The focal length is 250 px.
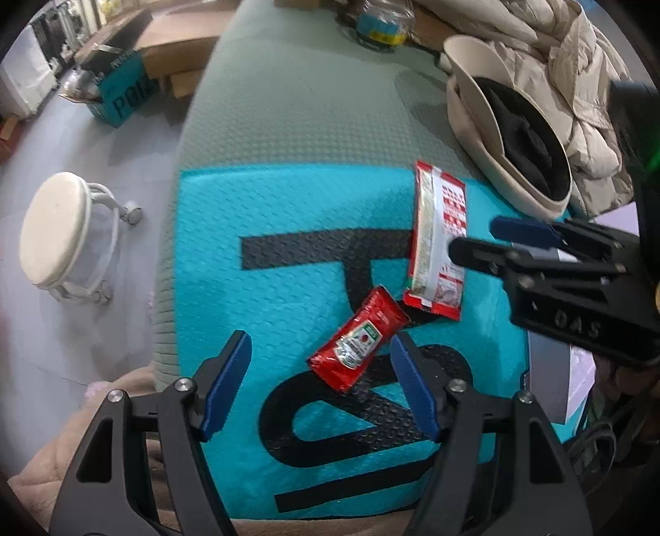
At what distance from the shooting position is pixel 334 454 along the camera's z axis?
15.0cm

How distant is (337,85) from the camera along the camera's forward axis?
22.4 cm

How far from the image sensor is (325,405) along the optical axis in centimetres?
15.7

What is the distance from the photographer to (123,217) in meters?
0.535

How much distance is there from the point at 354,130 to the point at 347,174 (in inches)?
2.14

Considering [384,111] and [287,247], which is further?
[384,111]

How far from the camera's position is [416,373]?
8.7 centimetres

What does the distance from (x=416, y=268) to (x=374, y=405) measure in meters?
0.107

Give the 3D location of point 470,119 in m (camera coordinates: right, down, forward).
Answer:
(0.156, -0.160, 0.205)

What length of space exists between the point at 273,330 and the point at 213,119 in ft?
0.624

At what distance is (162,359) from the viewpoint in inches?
5.56

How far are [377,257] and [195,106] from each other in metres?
0.222

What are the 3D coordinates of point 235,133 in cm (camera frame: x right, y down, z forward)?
(-7.8, -11.5, 18.7)

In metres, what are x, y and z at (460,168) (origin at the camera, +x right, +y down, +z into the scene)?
(0.148, -0.108, 0.233)

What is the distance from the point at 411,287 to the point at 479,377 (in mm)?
117

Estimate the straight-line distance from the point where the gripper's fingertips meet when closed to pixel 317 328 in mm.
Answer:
38

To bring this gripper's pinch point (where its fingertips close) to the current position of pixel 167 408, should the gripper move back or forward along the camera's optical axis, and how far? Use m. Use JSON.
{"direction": "back", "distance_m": 0.069}

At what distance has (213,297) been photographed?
0.158 metres

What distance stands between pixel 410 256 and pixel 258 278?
11.6 cm

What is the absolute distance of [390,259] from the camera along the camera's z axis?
0.189 metres

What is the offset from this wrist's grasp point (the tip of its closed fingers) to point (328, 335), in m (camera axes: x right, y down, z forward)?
(0.002, 0.011, 0.037)

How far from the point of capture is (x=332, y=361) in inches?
6.23

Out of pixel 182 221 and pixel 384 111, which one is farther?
pixel 384 111

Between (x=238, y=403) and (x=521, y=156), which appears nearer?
(x=238, y=403)

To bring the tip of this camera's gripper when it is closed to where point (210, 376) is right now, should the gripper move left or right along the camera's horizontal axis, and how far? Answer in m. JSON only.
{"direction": "left", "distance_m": 0.042}
